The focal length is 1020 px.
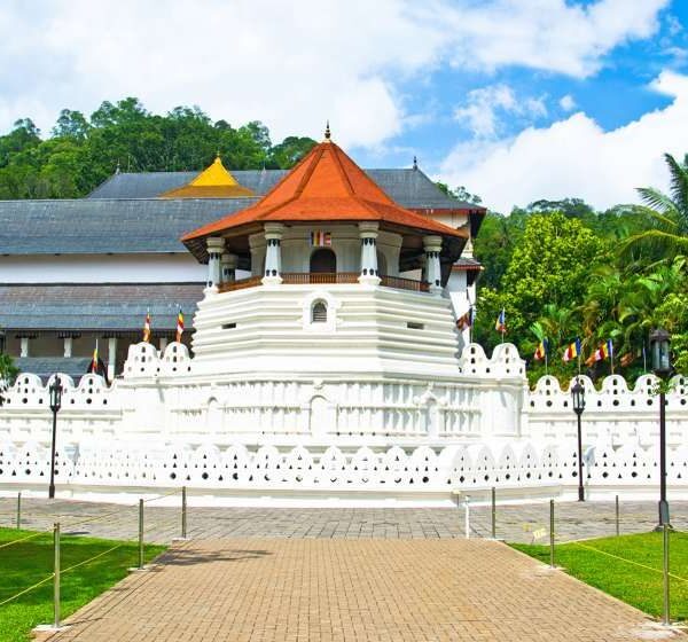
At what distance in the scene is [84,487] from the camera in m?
24.6

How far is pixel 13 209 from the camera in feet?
182

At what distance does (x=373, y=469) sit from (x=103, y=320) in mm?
24917

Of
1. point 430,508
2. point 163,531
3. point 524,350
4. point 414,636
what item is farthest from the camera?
point 524,350

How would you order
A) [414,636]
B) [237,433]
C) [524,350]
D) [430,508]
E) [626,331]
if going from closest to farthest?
1. [414,636]
2. [430,508]
3. [237,433]
4. [626,331]
5. [524,350]

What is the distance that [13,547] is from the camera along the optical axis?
594 inches

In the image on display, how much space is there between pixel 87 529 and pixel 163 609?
7.98 metres

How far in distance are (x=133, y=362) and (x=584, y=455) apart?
49.1ft

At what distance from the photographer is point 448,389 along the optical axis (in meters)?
30.7

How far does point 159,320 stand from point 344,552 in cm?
3129

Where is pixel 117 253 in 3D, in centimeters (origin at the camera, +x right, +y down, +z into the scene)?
(-1125, -333, 5053)

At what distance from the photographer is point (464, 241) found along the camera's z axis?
34781 millimetres

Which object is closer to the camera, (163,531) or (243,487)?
(163,531)

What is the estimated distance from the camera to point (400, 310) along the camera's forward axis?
31.7 metres

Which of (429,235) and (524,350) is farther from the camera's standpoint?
(524,350)

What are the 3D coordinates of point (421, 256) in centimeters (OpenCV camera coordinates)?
(279, -234, 3669)

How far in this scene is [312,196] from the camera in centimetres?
3331

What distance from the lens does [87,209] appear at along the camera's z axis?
5525 cm

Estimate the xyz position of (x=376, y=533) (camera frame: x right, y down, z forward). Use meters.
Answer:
(0.56, 3.63, 17.34)

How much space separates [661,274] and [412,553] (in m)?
26.0

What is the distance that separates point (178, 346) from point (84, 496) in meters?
9.71

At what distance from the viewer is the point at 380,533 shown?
17.3 m

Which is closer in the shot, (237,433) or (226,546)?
(226,546)
